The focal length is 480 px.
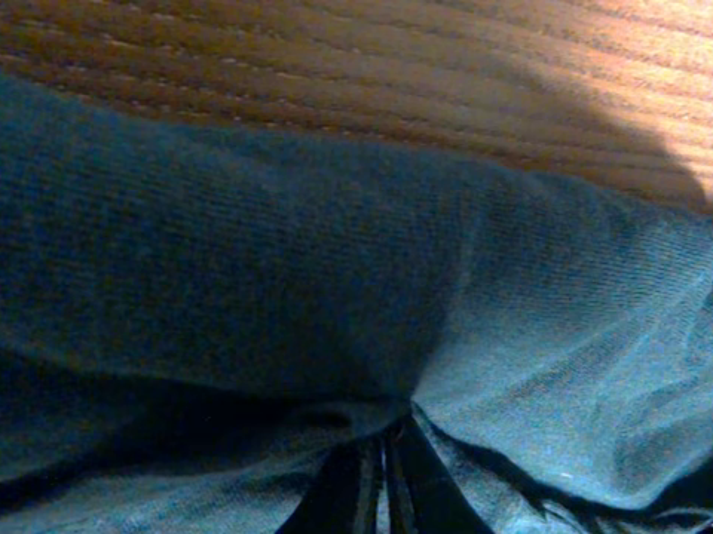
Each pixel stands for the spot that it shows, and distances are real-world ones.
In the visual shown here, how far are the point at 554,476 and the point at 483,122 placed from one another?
0.09 metres

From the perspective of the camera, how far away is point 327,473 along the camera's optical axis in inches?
2.66

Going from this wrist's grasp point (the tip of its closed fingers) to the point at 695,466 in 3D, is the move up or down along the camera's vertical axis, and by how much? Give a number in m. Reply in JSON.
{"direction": "down", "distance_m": 0.026}

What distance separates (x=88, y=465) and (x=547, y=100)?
94 millimetres

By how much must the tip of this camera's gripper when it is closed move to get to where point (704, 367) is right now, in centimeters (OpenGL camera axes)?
(8.0, 1.0, -1.6)

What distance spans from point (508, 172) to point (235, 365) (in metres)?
0.05

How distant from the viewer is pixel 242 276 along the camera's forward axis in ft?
0.22

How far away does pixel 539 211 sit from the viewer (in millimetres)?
78

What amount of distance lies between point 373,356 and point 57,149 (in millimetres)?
52

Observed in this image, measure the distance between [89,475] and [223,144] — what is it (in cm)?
5.5

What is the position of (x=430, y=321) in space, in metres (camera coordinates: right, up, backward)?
(0.012, -0.009, -0.078)

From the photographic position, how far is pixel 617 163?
89mm

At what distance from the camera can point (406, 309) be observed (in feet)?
0.25

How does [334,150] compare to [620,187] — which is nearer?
[334,150]

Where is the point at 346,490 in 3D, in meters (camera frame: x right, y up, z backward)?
(-0.001, -0.030, -0.064)

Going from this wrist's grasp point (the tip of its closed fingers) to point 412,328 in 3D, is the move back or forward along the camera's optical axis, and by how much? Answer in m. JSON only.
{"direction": "back", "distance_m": 0.017}

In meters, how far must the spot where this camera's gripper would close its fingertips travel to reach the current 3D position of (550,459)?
0.05

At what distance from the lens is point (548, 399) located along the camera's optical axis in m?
0.10

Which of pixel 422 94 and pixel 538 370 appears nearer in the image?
pixel 422 94

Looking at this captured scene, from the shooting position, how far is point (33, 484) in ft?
0.25

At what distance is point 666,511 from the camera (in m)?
0.14

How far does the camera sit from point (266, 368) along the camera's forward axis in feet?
0.24

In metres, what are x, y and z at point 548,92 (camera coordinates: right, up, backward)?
(0.032, 0.029, -0.077)
